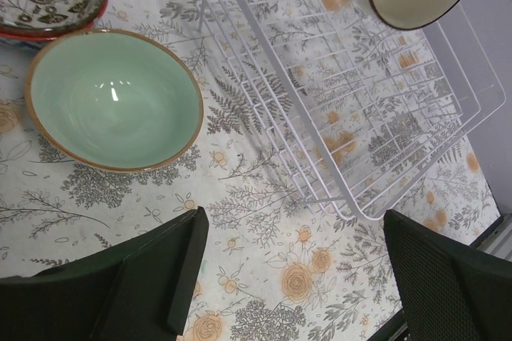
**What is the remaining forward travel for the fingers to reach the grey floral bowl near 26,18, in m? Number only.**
0.175

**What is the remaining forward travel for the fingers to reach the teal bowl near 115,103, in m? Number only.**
0.151

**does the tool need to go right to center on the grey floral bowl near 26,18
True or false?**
false

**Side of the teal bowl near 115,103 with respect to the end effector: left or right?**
left

